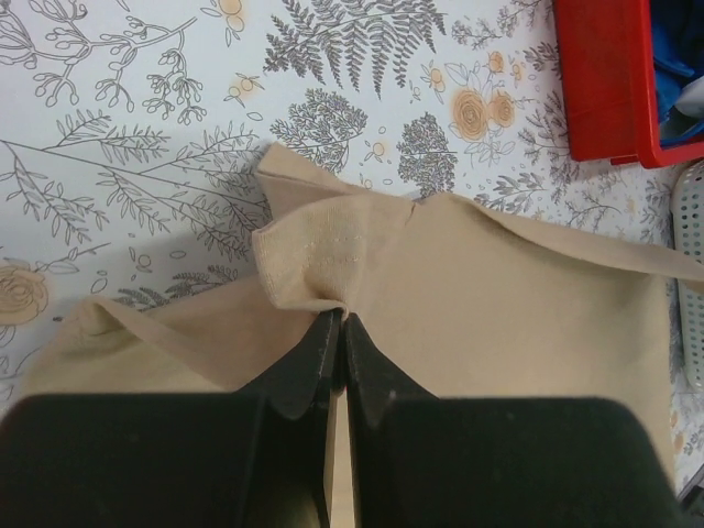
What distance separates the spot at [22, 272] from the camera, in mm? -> Relative to the camera, the spot at [22, 272] sits at a depth of 190 mm.
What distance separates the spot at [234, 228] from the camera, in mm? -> Relative to the camera, the spot at [234, 228] sits at a depth of 240 mm.
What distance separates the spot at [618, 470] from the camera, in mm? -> Relative to the camera, the spot at [618, 470] sits at a depth of 30 mm.
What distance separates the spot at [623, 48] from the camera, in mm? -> Relative to the camera, the spot at [623, 48] sits at a depth of 345 mm.
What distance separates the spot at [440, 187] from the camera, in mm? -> Relative to the camera, the spot at [440, 187] sits at a depth of 323 mm.
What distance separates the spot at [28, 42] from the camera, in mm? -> Relative to the camera, the spot at [28, 42] sits at a depth of 189 mm.
